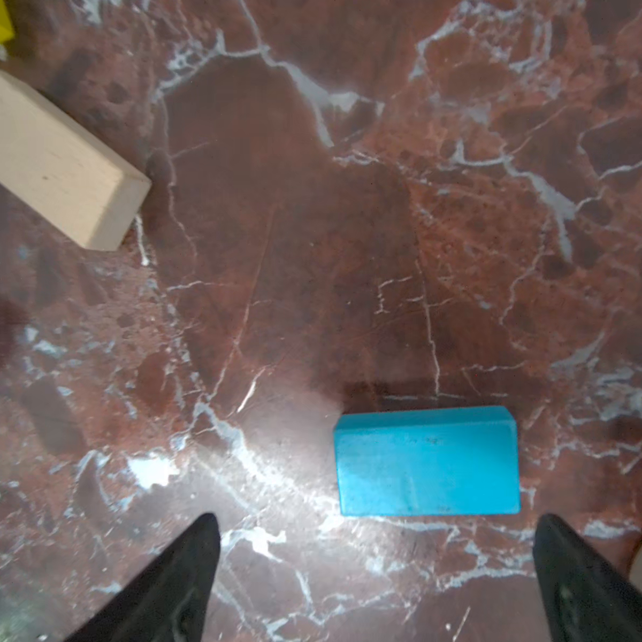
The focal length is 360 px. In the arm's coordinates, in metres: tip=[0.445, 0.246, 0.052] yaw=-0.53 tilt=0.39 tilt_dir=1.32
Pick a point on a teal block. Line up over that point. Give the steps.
Teal block: at (426, 461)
Spot straight below the gripper: (387, 474)
Error right in the picture ≈ 0.014 m
Error up in the picture ≈ 0.004 m
Picture right, in the arm's axes = (cos(yaw), sin(yaw)) = (cos(-0.53), sin(-0.53)) = (0.863, -0.506)
Picture up, in the arm's axes = (-sin(yaw), cos(yaw)) = (0.506, 0.863)
Move = error right × picture right + error up × picture up = 0.014 × (0.863, -0.506) + 0.004 × (0.506, 0.863) = (0.014, -0.004) m
Target = tip + move = (0.445, 0.246) + (0.014, -0.004) = (0.459, 0.242) m
Length of the move = √(0.014² + (-0.004)²) = 0.015 m
Lined up already (within 0.02 m)? 0.015 < 0.02, so yes
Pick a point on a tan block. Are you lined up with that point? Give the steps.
Tan block: at (45, 158)
Spot straight below the gripper: (387, 474)
Error right in the picture ≈ -0.116 m
Error up in the picture ≈ 0.099 m
Picture right, in the arm's axes = (cos(yaw), sin(yaw)) = (cos(-0.53), sin(-0.53)) = (0.863, -0.506)
Picture up, in the arm's axes = (-sin(yaw), cos(yaw)) = (0.506, 0.863)
Move = error right × picture right + error up × picture up = -0.116 × (0.863, -0.506) + 0.099 × (0.506, 0.863) = (-0.050, 0.144) m
Target = tip + move = (0.445, 0.246) + (-0.050, 0.144) = (0.395, 0.390) m
Length of the move = √((-0.050)² + 0.144²) = 0.152 m
Lined up (within 0.02 m)? 0.152 ≥ 0.02, so no
